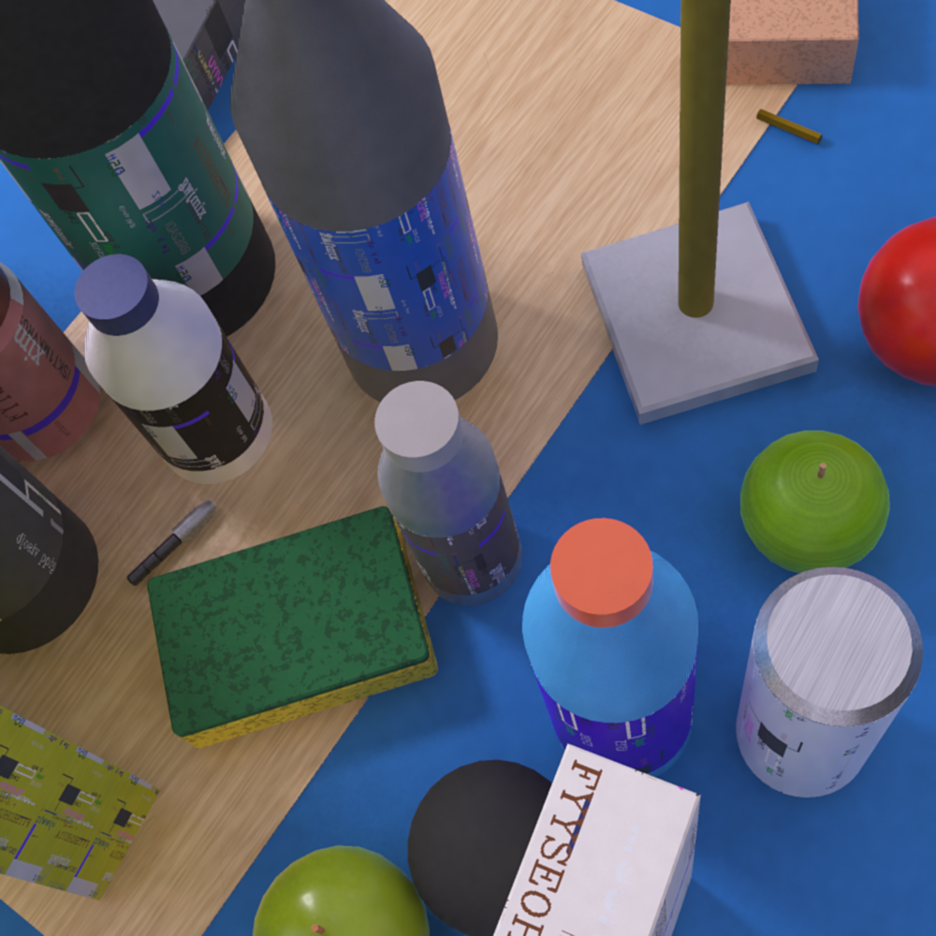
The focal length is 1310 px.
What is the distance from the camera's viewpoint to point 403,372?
591mm

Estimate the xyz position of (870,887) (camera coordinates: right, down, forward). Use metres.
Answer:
(0.158, 0.164, 0.511)

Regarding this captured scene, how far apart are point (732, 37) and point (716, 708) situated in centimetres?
32.9

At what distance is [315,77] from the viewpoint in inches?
17.03

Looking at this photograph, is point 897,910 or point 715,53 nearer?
point 715,53

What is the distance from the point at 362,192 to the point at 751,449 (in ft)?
0.743

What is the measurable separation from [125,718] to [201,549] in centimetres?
8.3

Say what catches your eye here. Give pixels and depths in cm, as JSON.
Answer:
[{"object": "sponge", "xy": [289, 628], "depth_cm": 55.7}, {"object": "bottle", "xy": [171, 371], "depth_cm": 53.8}]

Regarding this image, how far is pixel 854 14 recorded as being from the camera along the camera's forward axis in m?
0.642

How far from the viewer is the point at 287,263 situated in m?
0.670

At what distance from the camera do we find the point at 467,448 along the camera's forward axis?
47.8 cm

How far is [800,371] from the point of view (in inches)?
23.49

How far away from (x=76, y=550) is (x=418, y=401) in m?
0.213

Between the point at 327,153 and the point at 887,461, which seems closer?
the point at 327,153

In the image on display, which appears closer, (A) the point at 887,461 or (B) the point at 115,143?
(B) the point at 115,143

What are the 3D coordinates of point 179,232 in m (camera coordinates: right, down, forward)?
(-0.128, -0.104, 0.580)

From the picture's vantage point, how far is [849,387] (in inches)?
23.58

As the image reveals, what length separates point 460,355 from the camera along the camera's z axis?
594 millimetres
